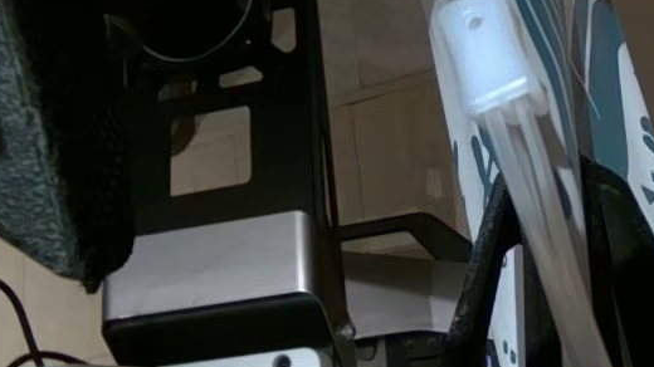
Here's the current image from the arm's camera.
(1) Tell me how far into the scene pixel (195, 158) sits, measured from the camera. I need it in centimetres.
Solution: 58.2 centimetres
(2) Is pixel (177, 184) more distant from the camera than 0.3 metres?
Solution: yep
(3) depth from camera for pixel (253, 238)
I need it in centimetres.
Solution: 53.0 centimetres
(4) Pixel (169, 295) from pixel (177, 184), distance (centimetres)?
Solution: 8.4 centimetres
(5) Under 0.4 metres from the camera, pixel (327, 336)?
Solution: nope
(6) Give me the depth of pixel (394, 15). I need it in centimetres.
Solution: 130.0 centimetres
